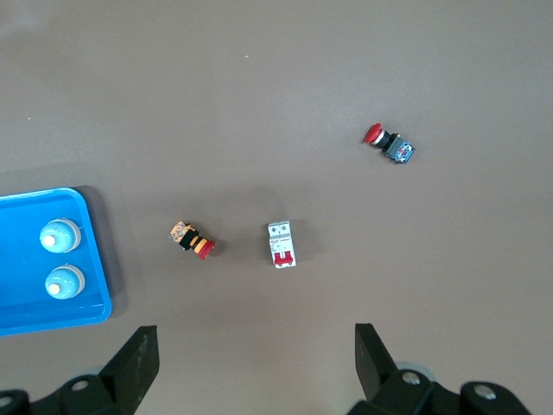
Relative to the camera, the white breaker @ <282, 245> sits at a depth of 0.551 m.
The z-distance from the camera to the orange-and-red push button @ <192, 239> is 0.595 m.
Between the orange-and-red push button @ <192, 239> and the red-capped switch @ <389, 143>, the distance is 0.377 m.
